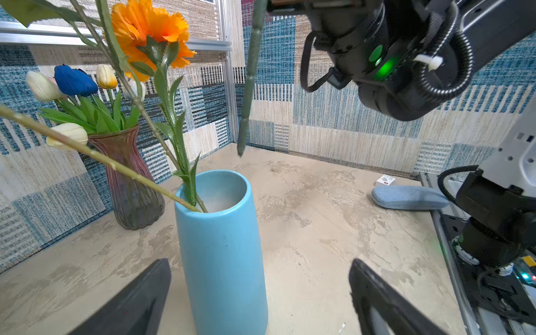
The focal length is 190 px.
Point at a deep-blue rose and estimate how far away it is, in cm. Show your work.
Location: (75, 83)
Opposite edges: (75, 94), (76, 69)
Span in pixels = sqrt((76 - 75)^2 + (94 - 69)^2) = 25 px
Real span ≈ 3.9 cm
Depth = focal length * real span / span in pixels = 190 * 3.9 / 25 = 29.6 cm
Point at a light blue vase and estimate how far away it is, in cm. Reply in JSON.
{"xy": [218, 236], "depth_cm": 15.2}
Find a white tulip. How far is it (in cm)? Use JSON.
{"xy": [73, 130], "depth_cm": 26.7}
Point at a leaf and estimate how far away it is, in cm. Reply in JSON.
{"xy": [140, 66], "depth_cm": 17.8}
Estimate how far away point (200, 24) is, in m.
0.667
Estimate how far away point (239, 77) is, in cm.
80.9
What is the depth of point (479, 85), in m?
0.464
